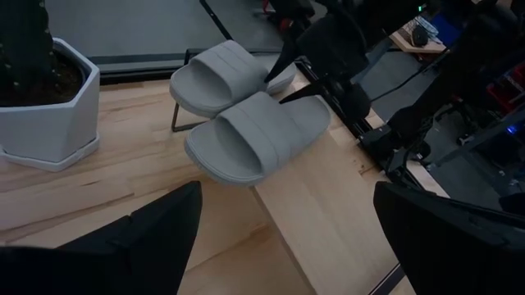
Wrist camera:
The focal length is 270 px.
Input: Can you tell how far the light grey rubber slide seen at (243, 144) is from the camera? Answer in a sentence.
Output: The depth of the light grey rubber slide seen at (243, 144) is 13.1 inches.
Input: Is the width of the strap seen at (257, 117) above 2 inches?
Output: Yes.
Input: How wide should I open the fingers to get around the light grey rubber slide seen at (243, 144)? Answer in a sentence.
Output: Measured across, the light grey rubber slide seen at (243, 144) comes to 3.8 inches.
